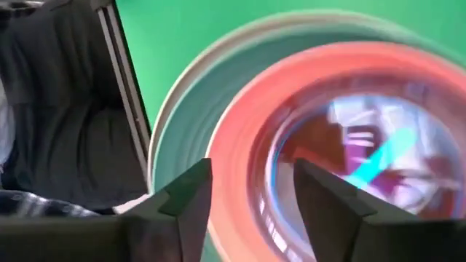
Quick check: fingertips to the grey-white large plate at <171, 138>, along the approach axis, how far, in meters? About 0.090 meters
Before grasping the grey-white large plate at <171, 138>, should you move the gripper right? No
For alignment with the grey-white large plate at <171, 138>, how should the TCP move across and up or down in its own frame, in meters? 0.062 meters to the left, 0.021 meters down
